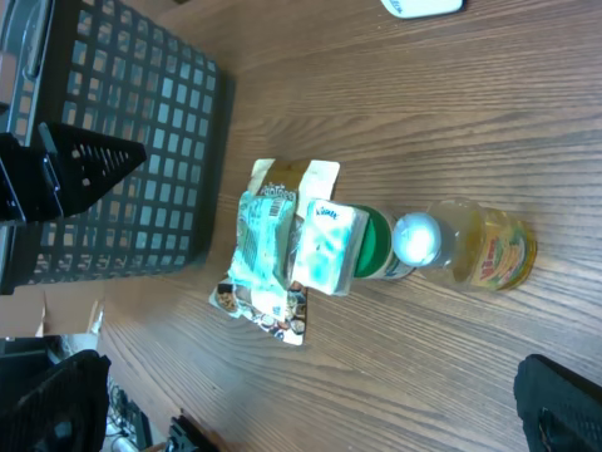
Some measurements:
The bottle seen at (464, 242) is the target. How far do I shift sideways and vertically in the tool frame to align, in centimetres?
In the gripper's own frame, pointing the fingers straight at the bottle seen at (464, 242) calls for a shift of 8.4 centimetres right and 4.0 centimetres down.

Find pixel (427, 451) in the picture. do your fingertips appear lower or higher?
In the picture, the fingertips appear higher than pixel (427, 451).

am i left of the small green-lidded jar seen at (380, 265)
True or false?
true

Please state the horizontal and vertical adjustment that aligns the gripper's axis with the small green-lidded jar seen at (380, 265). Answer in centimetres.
In the end effector's frame, pointing the fingers straight at the small green-lidded jar seen at (380, 265) calls for a shift of 5.0 centimetres right and 11.2 centimetres down.

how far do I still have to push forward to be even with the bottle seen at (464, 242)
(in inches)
Along the tool axis, the bottle seen at (464, 242) sits beyond the tool tip by 5.7 inches.

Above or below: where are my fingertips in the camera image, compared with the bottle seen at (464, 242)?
The fingertips appear below the bottle seen at (464, 242) in the camera image.

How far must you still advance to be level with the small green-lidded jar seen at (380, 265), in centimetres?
In the gripper's forward direction, the gap from the tips to the small green-lidded jar seen at (380, 265) measures 24.2 centimetres.

